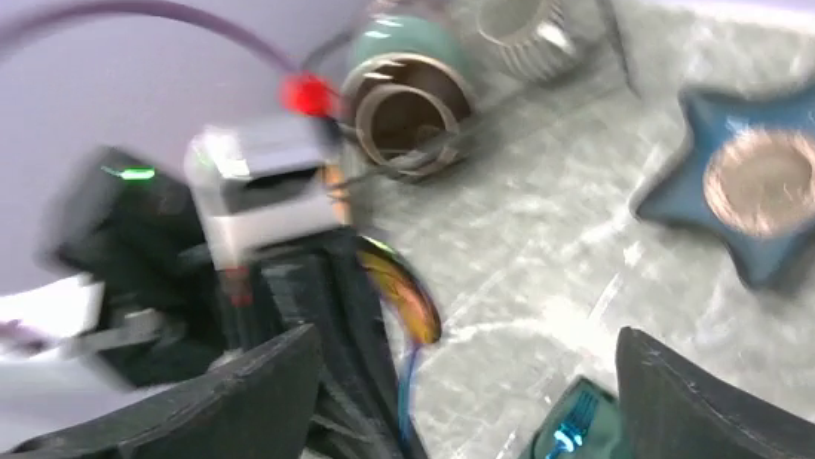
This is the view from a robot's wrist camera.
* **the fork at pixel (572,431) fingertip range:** 0.39m
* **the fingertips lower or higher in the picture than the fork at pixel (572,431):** higher
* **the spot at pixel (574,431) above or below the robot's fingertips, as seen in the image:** below
